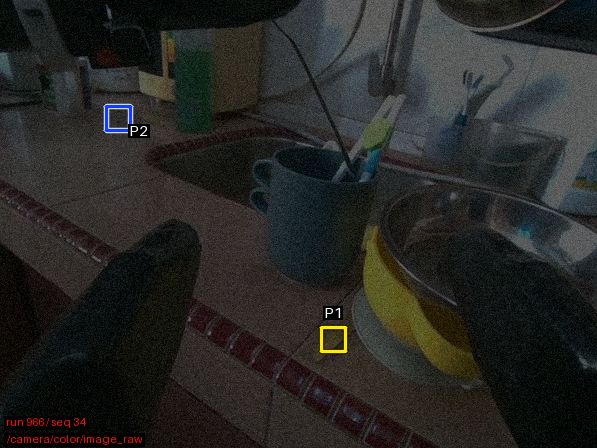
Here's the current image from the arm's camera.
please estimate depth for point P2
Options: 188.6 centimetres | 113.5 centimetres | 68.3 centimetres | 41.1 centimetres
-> 68.3 centimetres
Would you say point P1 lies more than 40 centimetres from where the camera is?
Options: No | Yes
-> No
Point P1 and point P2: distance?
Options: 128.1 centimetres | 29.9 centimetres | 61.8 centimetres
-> 61.8 centimetres
